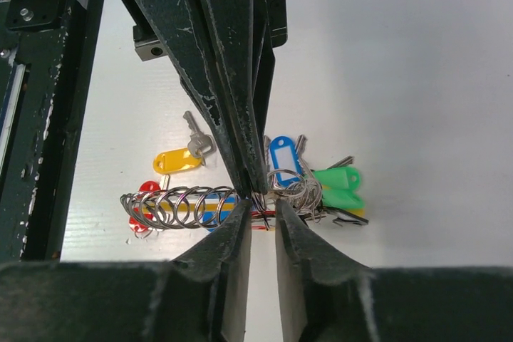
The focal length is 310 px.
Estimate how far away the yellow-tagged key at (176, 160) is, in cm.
31.0
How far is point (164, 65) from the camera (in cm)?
32.5
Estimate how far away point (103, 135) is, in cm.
31.7
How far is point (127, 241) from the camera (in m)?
0.283
